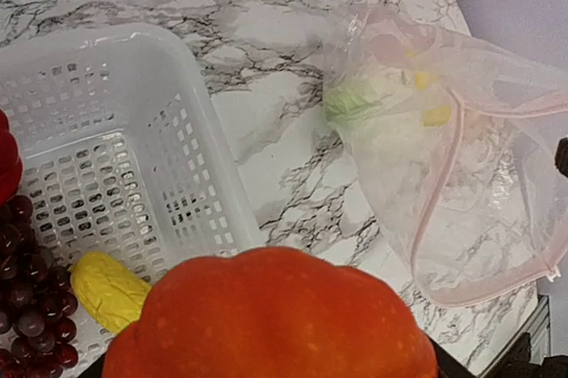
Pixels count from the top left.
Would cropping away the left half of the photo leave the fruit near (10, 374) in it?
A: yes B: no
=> B
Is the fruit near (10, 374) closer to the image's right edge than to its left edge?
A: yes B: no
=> B
